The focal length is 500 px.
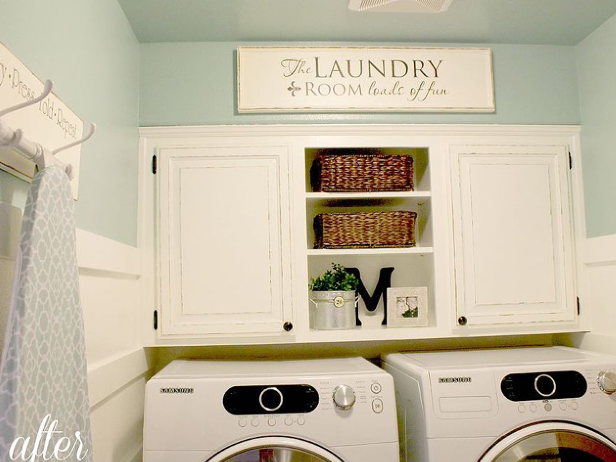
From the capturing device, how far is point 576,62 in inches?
87.9

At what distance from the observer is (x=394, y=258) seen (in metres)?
2.26

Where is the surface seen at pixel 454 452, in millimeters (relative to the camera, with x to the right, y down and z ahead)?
(450, 680, 1549)

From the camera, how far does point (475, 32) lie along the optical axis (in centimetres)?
209

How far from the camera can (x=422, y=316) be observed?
2.02 meters

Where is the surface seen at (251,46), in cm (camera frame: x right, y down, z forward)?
(-24, -76, 208)

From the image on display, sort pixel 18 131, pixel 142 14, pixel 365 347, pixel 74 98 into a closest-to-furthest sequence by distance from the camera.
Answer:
pixel 18 131, pixel 74 98, pixel 142 14, pixel 365 347

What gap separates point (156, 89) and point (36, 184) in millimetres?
1246

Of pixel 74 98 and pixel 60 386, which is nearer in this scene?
pixel 60 386

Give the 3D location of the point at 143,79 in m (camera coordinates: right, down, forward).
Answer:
(-0.68, -0.63, 2.07)

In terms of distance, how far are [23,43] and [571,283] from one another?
2.04 m

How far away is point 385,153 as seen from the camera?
227 cm

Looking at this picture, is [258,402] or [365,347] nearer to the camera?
[258,402]

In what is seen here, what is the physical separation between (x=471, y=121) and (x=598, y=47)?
0.57 meters

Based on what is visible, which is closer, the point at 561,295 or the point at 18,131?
the point at 18,131

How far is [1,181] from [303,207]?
115 cm

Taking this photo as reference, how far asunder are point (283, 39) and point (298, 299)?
108 cm

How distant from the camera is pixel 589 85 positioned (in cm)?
215

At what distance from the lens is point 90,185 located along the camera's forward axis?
1.46 m

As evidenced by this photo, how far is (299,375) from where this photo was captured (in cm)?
161

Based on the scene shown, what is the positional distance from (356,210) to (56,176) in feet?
4.85

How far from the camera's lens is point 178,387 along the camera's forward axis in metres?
1.55

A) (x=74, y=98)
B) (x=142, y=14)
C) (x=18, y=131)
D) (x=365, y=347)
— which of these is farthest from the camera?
(x=365, y=347)
